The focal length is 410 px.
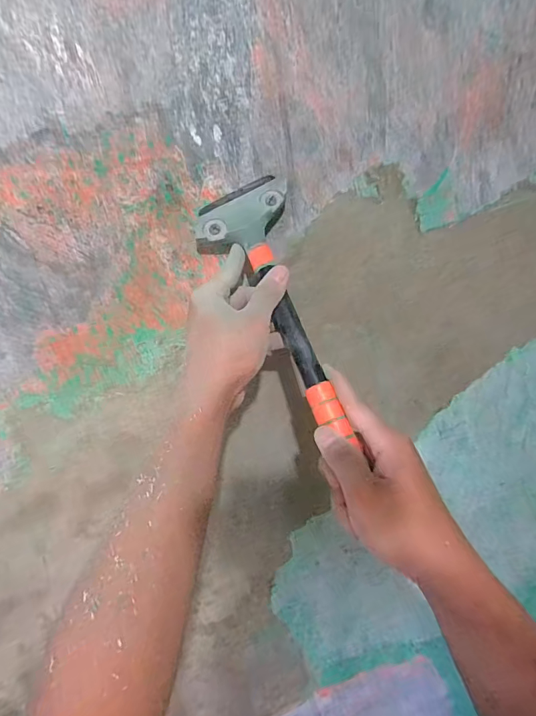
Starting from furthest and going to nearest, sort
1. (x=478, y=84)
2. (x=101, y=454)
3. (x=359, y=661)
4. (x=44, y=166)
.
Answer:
(x=359, y=661) → (x=478, y=84) → (x=101, y=454) → (x=44, y=166)

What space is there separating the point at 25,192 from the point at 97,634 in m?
0.338

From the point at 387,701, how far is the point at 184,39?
0.927m

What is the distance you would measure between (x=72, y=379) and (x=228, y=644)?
0.396m

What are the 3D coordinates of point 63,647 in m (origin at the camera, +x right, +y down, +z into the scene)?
(-0.124, 0.176, 0.247)

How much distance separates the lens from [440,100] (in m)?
0.448

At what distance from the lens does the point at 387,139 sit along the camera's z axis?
17.30 inches

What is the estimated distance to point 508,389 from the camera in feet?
1.971

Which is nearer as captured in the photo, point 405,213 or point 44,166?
point 44,166

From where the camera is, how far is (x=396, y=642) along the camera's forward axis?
2.030 feet

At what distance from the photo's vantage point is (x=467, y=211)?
494mm

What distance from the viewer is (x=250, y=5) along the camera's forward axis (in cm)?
36.2

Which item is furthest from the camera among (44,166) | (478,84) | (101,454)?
(478,84)

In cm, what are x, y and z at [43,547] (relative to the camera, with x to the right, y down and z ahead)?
(-23.0, 19.3, 41.4)

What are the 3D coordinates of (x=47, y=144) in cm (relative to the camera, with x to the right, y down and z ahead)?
(-18.4, -17.8, 33.9)

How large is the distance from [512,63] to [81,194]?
1.640 ft

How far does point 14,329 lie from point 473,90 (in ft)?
1.792

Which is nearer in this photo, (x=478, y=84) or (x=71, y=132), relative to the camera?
(x=71, y=132)

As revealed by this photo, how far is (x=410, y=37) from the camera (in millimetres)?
418

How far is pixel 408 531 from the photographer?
263mm

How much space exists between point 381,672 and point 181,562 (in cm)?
54.1

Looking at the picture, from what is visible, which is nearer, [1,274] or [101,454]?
[1,274]

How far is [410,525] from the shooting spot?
26.3 cm
